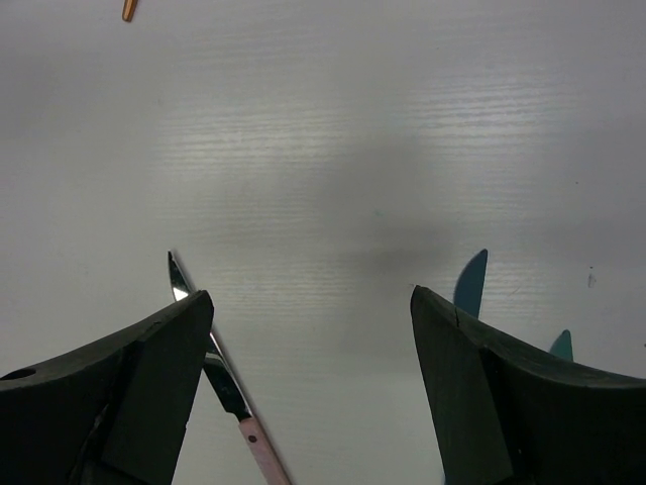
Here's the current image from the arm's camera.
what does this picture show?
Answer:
a pale wood-grain surface with a few knives or blade-shaped items on it, seen between two dark gripper fingers.
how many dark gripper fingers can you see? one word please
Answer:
two
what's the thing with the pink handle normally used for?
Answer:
it's a knife, normally used for cutting food.
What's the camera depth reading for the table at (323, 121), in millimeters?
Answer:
211 mm
